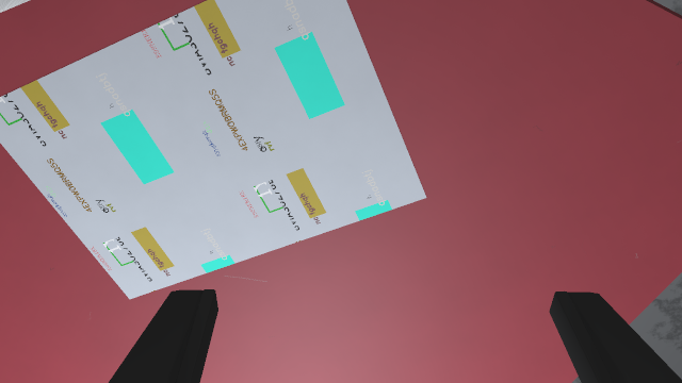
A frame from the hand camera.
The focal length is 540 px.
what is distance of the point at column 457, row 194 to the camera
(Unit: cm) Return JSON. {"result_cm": 45.0}
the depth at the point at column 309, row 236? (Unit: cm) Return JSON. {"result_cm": 47.4}
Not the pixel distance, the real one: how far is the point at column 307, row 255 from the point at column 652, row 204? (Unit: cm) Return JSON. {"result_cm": 29.6}
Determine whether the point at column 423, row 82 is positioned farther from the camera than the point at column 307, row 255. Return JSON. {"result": false}
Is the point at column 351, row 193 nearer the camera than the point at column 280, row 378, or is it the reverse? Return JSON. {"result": "point at column 351, row 193"}
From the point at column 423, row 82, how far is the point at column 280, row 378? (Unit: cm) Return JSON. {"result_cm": 34.8}
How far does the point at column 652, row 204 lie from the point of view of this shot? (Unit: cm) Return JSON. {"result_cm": 45.2}
